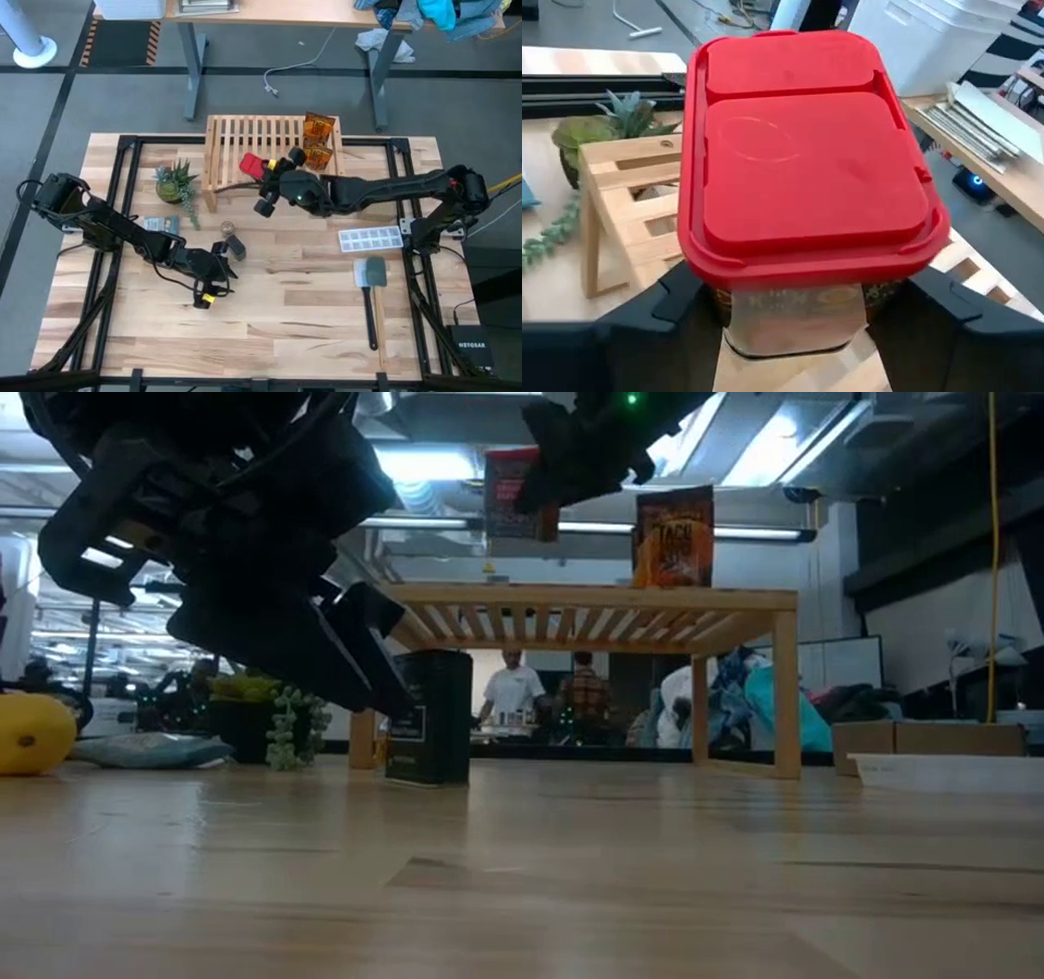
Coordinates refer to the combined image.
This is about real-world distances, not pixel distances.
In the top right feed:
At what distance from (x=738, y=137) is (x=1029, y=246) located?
2678 millimetres

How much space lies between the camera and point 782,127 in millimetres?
66

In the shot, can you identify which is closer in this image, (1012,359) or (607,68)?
(1012,359)

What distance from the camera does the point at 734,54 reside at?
0.076 metres

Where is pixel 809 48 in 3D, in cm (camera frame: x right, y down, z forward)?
(0.6, -3.3, 7.8)

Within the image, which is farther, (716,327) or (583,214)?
(583,214)

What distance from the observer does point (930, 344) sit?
6.8 centimetres

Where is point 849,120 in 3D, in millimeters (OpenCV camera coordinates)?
(13, -14, 68)

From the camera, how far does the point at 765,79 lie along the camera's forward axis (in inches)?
2.84

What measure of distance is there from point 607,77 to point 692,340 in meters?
0.555

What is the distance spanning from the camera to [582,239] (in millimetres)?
262

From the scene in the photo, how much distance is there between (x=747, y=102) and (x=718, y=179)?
0.019 m

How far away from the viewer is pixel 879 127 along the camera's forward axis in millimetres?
68

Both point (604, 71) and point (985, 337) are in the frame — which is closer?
point (985, 337)

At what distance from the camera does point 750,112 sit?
6.7 cm

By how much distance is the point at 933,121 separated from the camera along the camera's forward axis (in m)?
0.954

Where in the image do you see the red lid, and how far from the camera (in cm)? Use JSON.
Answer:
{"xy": [813, 180], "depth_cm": 6.1}

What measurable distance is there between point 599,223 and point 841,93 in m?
0.232
